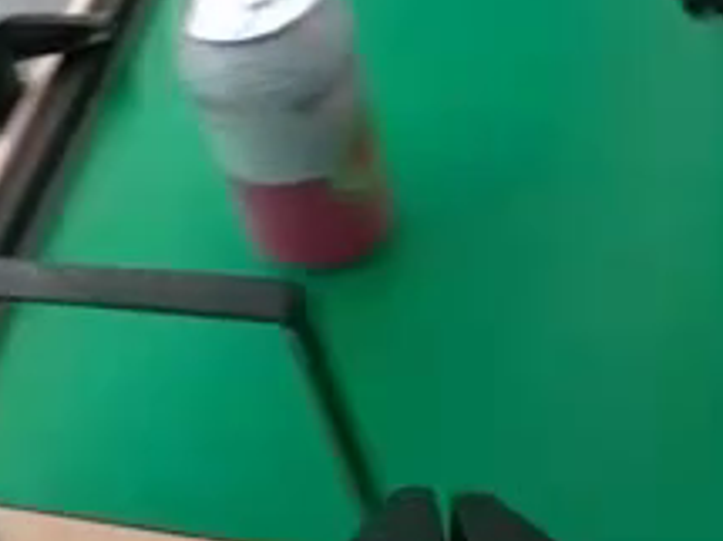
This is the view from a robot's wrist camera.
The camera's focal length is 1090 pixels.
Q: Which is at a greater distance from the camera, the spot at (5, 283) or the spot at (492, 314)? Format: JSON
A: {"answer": "spot at (492, 314)"}
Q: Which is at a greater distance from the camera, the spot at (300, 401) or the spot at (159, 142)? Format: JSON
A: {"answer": "spot at (159, 142)"}
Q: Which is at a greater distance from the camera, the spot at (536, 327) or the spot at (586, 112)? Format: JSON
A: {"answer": "spot at (586, 112)"}
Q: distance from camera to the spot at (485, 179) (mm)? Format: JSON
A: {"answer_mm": 475}
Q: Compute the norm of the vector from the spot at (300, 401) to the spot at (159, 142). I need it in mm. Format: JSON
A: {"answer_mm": 175}
